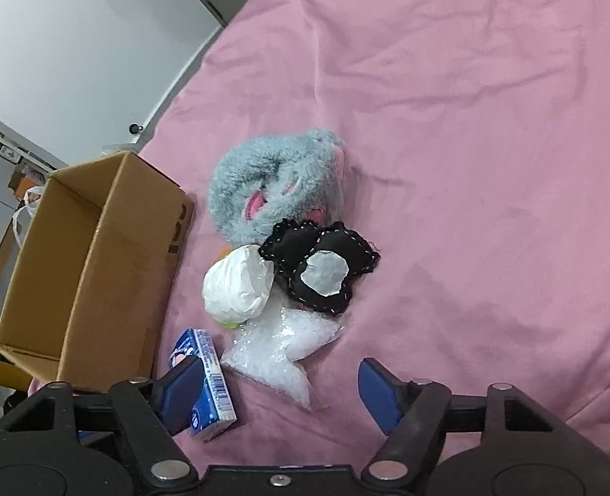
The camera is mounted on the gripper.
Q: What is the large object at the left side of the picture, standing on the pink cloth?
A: An open cardboard box.
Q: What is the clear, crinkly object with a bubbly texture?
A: It looks like a piece of bubble wrap.
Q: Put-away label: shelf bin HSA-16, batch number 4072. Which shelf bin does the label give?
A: The label gives shelf bin HSA-16.
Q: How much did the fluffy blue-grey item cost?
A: Can't tell from the photo.
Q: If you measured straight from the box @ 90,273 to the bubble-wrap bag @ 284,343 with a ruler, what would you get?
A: Straight line: 0.15 metres.
